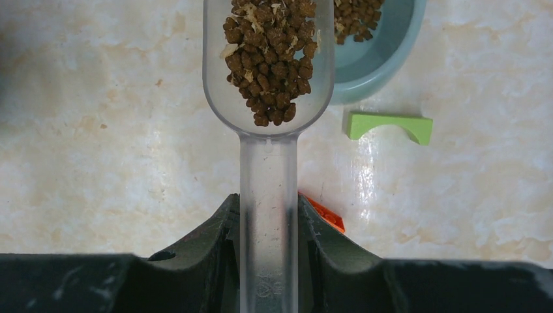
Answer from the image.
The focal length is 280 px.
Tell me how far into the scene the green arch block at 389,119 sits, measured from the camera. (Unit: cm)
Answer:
About 27 cm
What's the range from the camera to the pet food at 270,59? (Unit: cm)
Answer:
About 11 cm
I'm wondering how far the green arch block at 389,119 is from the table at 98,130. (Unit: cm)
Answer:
About 32 cm
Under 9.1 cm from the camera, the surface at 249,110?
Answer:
No
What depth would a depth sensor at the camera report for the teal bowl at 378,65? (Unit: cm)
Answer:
About 24 cm
